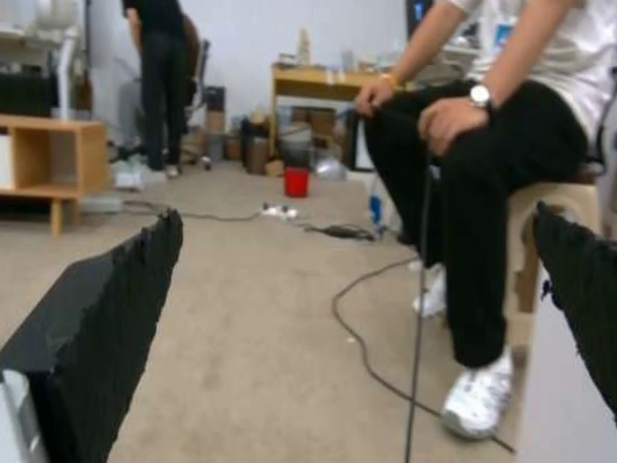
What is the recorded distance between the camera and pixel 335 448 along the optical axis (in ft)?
3.010

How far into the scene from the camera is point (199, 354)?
120.7 centimetres

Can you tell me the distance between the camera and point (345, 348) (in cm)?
129.5

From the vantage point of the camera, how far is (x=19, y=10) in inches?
118.52

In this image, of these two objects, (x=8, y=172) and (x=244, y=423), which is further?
(x=8, y=172)

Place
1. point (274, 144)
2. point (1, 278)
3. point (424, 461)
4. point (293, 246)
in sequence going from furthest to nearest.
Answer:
point (274, 144), point (293, 246), point (1, 278), point (424, 461)

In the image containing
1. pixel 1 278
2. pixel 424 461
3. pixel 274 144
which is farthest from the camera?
pixel 274 144

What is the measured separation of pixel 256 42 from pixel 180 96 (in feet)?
4.903

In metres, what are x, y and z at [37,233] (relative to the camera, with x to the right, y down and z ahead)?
(-1.239, 0.006, 2.026)

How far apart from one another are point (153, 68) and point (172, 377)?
2400 mm

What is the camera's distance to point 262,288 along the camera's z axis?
164.9 centimetres

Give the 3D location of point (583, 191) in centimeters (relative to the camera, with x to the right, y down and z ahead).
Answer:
(73.7, -8.1, 112.6)

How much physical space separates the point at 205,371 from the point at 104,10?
13.828 ft

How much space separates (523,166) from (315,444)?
2.215 feet

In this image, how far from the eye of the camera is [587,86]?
1.101 meters

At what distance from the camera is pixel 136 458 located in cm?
86.2

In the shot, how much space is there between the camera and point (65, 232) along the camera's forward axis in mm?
2082

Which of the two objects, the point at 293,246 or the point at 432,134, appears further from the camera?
the point at 293,246

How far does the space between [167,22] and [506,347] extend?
289.8 cm

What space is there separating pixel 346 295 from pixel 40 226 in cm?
153.3

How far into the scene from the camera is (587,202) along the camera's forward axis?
1.128 m

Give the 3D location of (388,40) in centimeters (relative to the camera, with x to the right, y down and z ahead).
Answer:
(86.6, -154.0, 460.4)

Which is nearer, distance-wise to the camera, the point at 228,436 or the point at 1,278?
the point at 228,436
